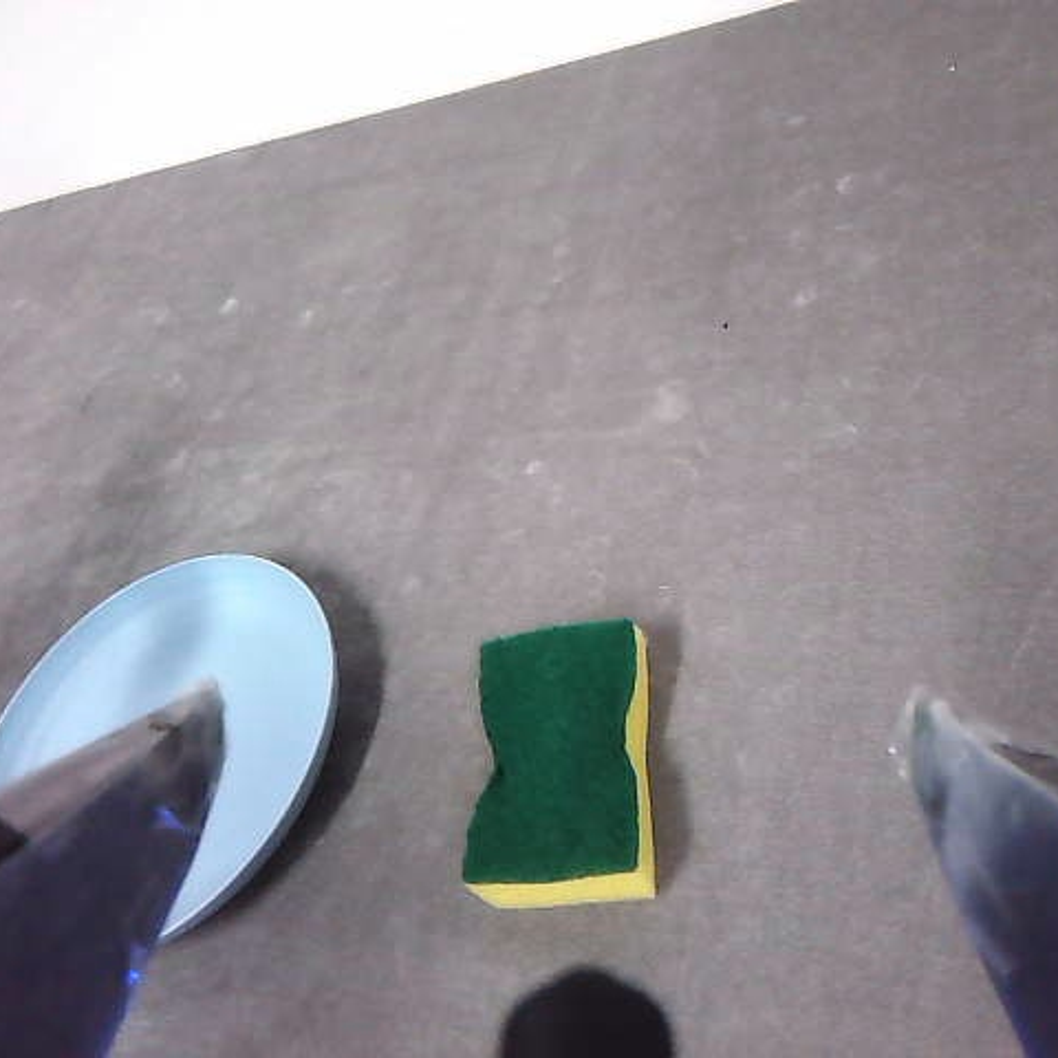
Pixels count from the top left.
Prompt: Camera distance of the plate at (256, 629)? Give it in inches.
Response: approx. 19.6 inches

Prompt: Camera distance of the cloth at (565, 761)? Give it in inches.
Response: approx. 14.4 inches

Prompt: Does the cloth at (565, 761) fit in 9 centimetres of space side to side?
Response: yes

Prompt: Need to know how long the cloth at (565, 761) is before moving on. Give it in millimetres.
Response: approx. 104 millimetres

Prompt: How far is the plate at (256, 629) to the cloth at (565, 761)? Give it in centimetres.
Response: approx. 20.7 centimetres

